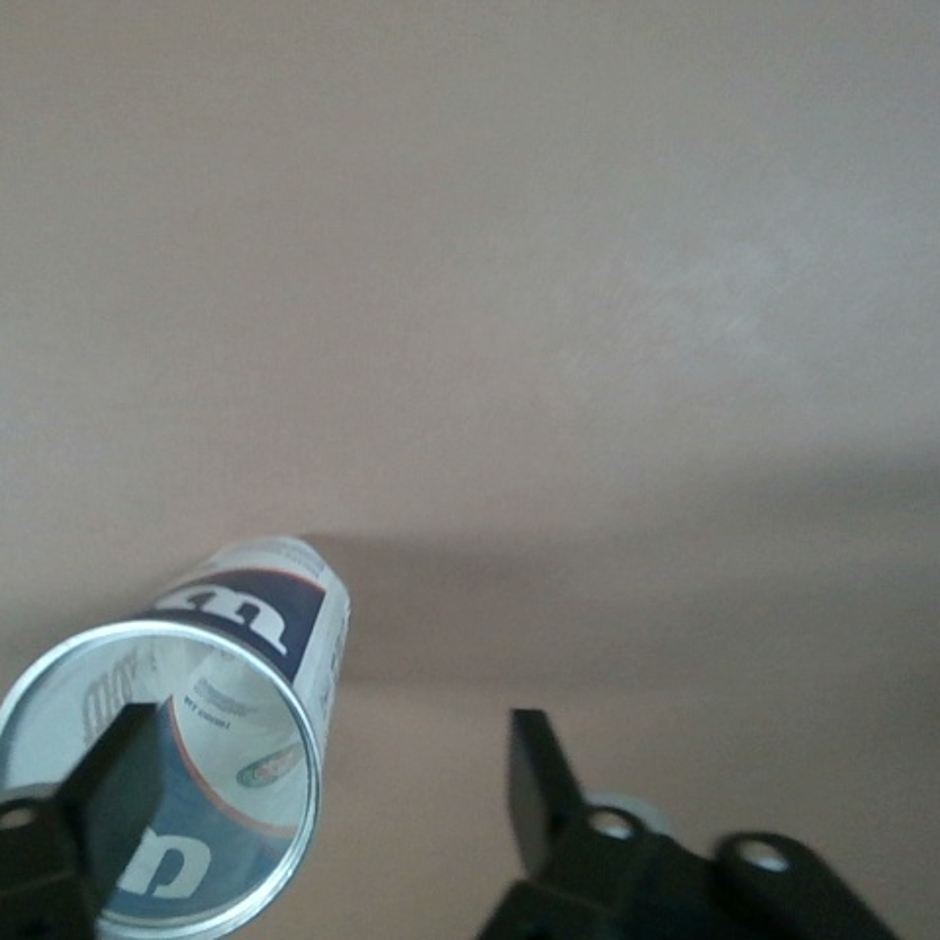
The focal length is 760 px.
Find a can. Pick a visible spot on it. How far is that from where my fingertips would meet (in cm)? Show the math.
Where the fingertips would meet: pixel (334, 765), depth ≈ 16.4 cm
Can: pixel (226, 866), depth ≈ 17.6 cm
Ahead = object depth - fingertip depth = 17.6 - 16.4 = 1.2 cm
Right of the fingertips ≈ -2.6 cm
Down from the fingertips ≈ 2.8 cm
Distance = sqrt(ahead^2 + right^2 + down^2) = sqrt(1.2^2 + (-2.6)^2 + 2.8^2) = 4.0 cm
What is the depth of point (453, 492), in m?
0.37
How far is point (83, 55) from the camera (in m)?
0.37
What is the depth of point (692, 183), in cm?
36.8
